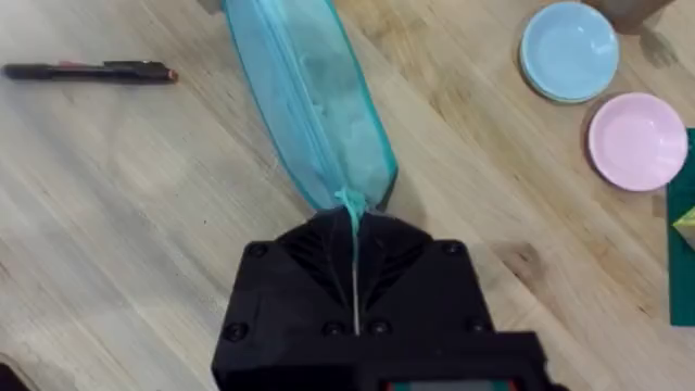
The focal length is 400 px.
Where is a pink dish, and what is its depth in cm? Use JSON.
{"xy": [637, 136], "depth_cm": 32.2}
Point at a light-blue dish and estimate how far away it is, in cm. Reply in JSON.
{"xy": [570, 48], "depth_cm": 32.1}
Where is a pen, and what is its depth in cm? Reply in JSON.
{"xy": [136, 72], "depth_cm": 31.2}
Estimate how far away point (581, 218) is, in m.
0.323
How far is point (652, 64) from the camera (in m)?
0.333
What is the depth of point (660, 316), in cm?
31.9
